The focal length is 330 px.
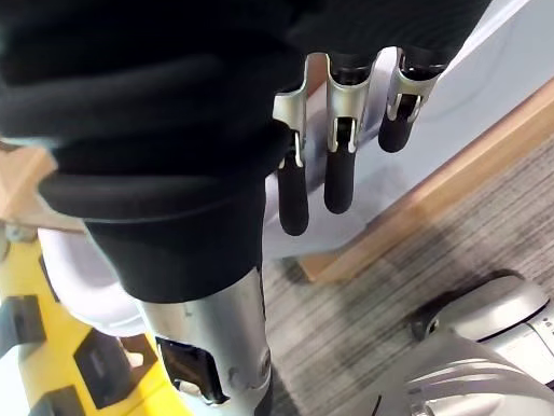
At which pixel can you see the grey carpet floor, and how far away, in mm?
[515,197], 509 mm

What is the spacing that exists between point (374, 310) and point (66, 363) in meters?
0.585

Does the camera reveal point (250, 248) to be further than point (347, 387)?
No

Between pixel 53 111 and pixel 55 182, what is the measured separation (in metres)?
0.013

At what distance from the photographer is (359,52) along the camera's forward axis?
0.237 feet

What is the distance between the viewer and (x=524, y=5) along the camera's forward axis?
0.196 m

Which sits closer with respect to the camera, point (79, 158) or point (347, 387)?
point (79, 158)

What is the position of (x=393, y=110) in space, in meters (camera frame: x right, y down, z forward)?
(0.049, -0.041, 0.137)

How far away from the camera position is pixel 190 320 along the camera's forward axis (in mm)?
69

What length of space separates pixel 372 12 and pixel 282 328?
67.4cm

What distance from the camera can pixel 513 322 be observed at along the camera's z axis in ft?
1.341

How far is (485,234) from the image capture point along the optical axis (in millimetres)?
519

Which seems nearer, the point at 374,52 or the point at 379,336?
the point at 374,52

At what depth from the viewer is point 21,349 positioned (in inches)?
25.34

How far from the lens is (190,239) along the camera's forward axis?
62 millimetres

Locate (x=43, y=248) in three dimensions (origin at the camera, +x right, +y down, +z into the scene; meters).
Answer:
(-0.148, 0.026, 0.212)

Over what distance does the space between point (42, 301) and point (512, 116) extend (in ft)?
2.859

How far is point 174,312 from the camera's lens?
0.225 ft
